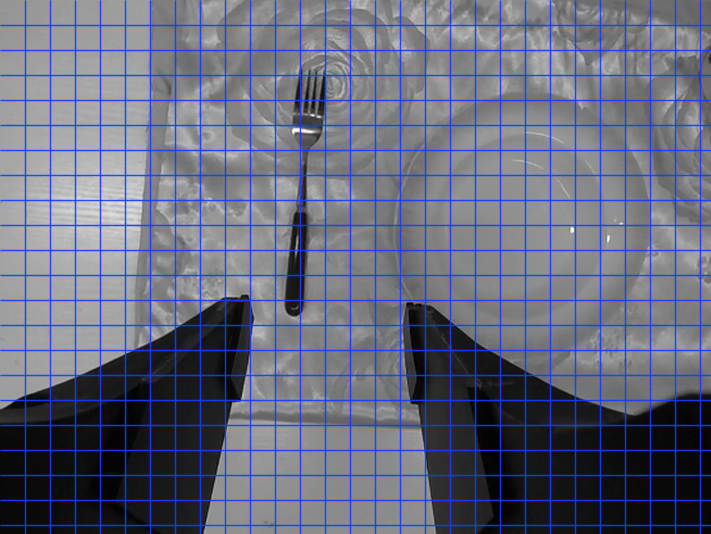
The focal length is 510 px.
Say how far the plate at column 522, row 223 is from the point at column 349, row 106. roughly 0.173 metres
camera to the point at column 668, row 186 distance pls roughly 0.439 metres
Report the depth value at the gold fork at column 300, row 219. roughly 0.396 metres
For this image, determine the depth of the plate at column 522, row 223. roughly 0.426 metres
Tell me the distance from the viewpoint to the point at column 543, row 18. roughly 0.397 metres
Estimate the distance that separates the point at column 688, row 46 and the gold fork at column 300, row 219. roughly 0.358 metres
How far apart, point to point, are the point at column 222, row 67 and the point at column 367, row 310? roughly 0.221 metres
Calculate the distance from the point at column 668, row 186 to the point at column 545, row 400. roughly 0.445 metres
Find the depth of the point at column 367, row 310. roughly 0.418 metres
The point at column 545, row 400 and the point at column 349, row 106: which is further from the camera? the point at column 349, row 106
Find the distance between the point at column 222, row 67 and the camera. roughly 0.373 metres
